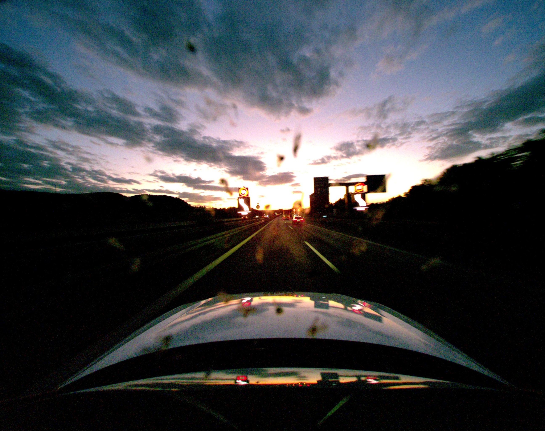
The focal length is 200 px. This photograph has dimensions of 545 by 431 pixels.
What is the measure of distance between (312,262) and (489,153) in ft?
159

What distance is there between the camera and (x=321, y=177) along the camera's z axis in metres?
39.4

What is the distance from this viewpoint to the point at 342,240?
12.6 meters

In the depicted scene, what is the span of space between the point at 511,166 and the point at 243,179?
128ft

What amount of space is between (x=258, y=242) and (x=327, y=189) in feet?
98.0

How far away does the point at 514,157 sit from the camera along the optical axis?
29758 mm

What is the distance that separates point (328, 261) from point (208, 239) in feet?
16.5

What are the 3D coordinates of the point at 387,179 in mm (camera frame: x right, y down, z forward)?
(21238, -6570, 39039)

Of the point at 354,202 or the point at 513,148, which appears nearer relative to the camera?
the point at 354,202

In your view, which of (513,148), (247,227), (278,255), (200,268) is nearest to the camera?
(200,268)

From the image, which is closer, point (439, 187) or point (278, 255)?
point (278, 255)

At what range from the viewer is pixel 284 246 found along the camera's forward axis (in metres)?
10.2

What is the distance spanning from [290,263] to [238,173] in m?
22.8

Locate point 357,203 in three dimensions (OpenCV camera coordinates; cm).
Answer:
(1098, -141, 2761)

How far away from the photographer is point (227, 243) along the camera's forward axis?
1064 cm

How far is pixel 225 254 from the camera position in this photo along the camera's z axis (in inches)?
328

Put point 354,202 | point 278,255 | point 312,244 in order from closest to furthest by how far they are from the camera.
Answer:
point 278,255 < point 312,244 < point 354,202

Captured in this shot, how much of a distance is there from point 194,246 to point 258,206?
32371mm

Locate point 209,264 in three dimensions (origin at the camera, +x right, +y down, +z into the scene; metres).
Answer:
(-2.14, 1.59, 6.53)

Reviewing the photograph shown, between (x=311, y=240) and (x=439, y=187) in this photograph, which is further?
(x=439, y=187)

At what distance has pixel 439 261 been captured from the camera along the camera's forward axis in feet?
21.4

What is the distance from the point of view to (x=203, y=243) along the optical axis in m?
8.00

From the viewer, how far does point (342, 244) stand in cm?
1044
